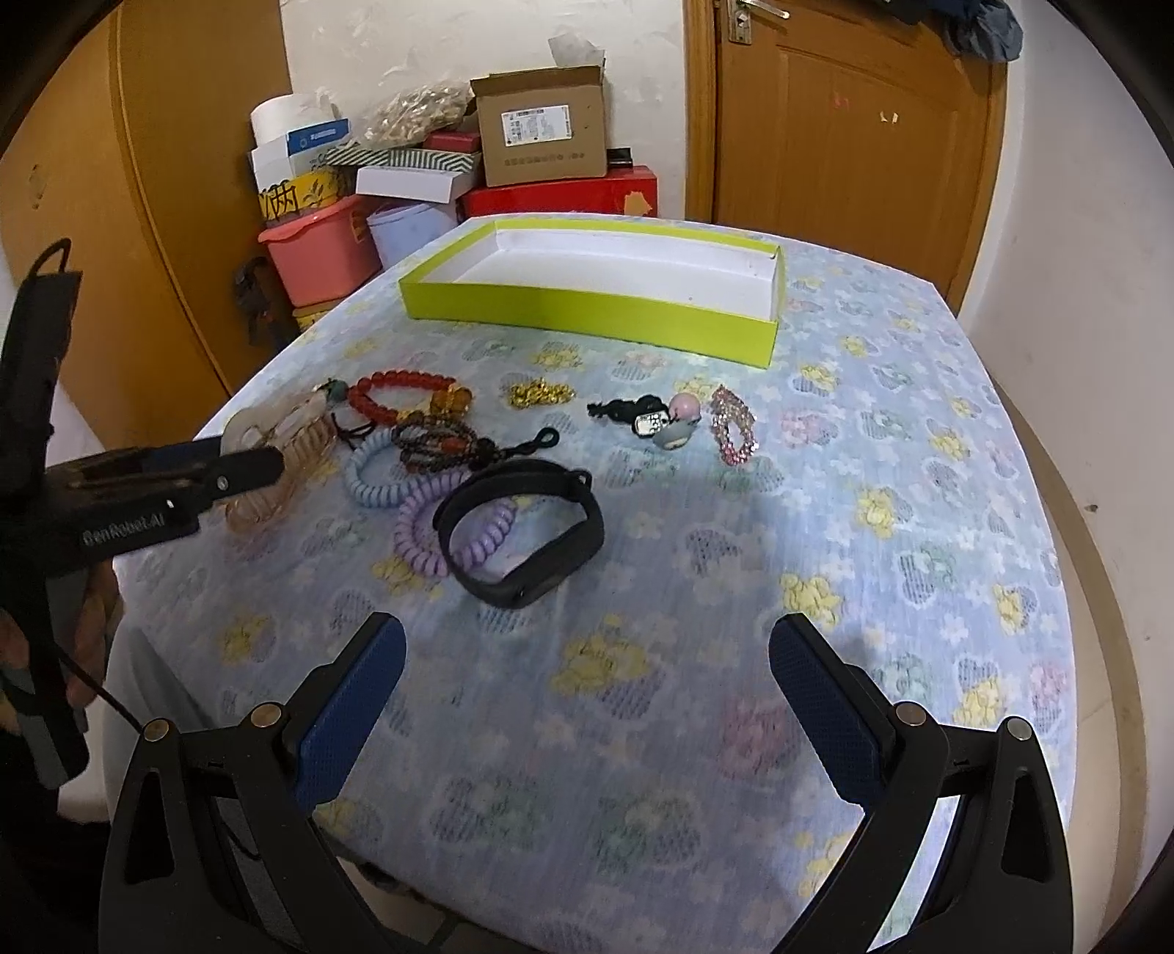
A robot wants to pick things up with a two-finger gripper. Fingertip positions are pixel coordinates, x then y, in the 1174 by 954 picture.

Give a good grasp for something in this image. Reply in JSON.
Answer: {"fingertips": [[662, 478], [669, 389]]}

